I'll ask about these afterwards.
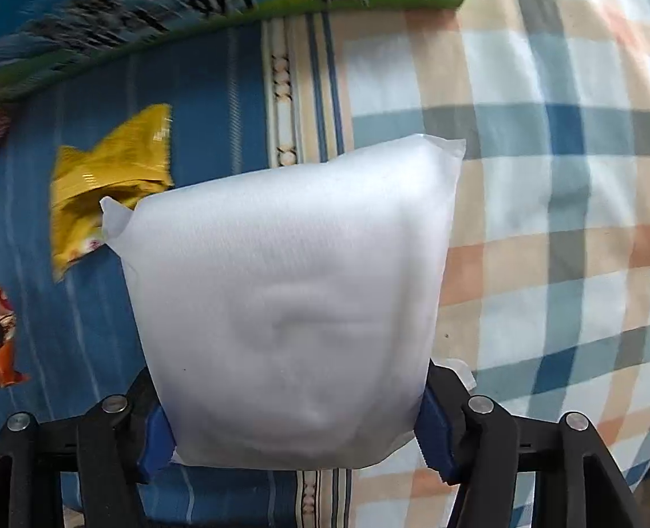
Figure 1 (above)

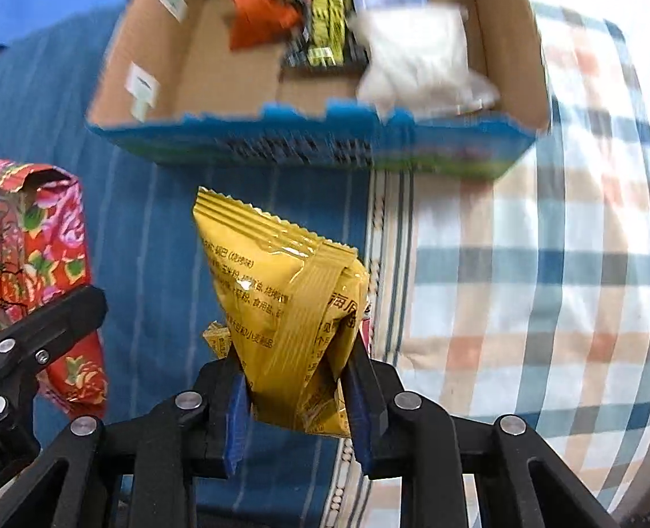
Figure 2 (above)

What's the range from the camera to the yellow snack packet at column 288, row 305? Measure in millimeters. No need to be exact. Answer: 84 millimeters
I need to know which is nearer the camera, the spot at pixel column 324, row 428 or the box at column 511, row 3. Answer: the spot at pixel column 324, row 428
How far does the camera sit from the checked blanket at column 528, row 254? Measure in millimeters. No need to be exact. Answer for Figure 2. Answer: 246 millimeters
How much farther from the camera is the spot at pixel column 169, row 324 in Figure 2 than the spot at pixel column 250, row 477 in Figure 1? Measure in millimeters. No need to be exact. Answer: 126 millimeters
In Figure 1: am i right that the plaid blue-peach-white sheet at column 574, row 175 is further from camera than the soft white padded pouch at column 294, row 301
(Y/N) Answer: Y
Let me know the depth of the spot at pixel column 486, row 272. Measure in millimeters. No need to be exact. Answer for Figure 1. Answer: 137 millimeters
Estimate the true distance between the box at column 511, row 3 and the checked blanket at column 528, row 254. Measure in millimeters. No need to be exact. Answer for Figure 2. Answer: 200 millimeters
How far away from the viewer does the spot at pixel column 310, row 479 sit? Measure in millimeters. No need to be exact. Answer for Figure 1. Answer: 156 millimeters
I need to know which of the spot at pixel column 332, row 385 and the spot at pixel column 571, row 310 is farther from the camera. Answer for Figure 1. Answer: the spot at pixel column 571, row 310
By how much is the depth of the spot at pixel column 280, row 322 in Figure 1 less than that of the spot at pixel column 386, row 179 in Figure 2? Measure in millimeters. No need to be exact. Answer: 186 millimeters
